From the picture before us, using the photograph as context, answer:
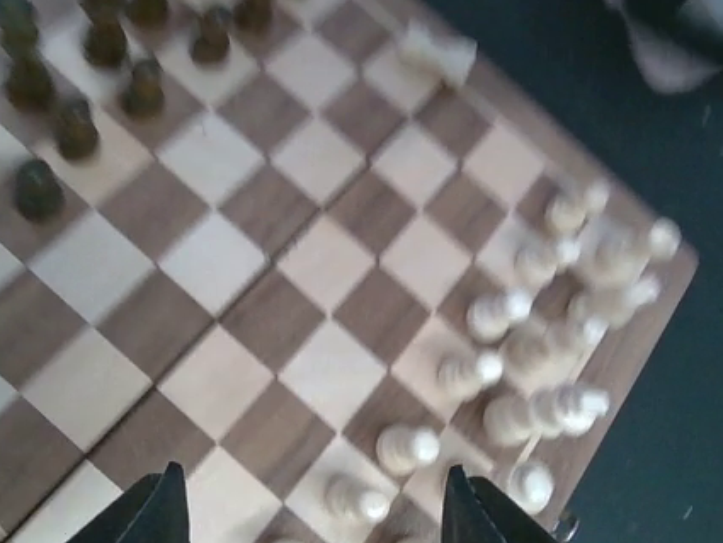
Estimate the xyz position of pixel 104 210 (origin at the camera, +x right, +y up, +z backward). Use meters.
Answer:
(-0.091, 0.022, -0.230)

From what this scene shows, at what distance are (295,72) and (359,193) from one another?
0.058 metres

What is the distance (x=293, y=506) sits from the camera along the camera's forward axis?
0.723 feet

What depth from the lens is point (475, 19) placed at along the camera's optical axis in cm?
35.2

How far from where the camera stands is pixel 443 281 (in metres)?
0.267

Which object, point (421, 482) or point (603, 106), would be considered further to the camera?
point (603, 106)

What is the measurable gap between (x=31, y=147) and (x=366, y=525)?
0.578 ft

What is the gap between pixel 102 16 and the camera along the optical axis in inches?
8.77

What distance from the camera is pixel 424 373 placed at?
252 millimetres

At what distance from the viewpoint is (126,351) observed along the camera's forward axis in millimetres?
217

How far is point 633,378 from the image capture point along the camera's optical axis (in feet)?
0.932

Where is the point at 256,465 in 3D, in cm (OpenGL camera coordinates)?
(-3.5, -6.5, -22.0)

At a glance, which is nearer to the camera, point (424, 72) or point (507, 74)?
point (424, 72)

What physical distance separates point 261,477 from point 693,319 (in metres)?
0.232

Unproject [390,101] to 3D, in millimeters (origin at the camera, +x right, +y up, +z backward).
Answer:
(12, 72, -285)

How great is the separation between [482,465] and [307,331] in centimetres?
8.2

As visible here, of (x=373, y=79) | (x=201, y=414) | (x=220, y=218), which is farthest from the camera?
(x=373, y=79)

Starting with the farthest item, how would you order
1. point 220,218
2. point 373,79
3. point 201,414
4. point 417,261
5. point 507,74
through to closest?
point 507,74 > point 373,79 > point 417,261 > point 220,218 > point 201,414

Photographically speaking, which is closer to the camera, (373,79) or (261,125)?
(261,125)

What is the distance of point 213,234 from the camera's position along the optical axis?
24.0 centimetres

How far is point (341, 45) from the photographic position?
0.286 metres

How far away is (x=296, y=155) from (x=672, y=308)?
0.179 metres

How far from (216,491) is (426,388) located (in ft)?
0.277
